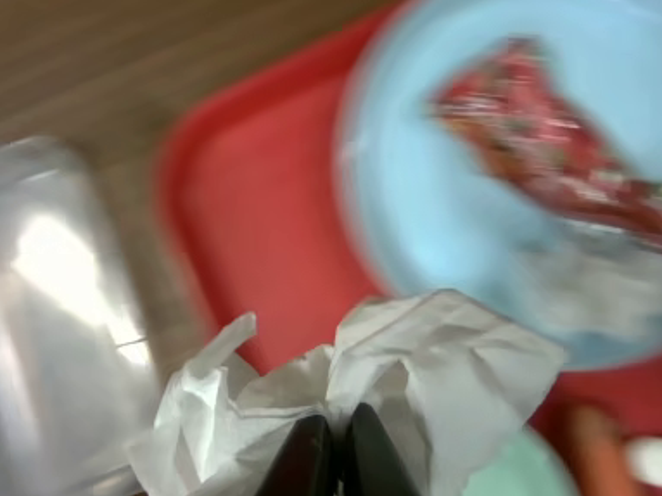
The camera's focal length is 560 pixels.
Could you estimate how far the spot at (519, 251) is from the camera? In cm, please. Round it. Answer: 25 cm
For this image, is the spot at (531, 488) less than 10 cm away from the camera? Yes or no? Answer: no
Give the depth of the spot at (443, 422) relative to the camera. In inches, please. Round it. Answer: 4 in
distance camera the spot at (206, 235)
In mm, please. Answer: 283 mm
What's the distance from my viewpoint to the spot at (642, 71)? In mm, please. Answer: 246 mm
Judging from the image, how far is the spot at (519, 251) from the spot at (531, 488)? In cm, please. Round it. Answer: 11 cm
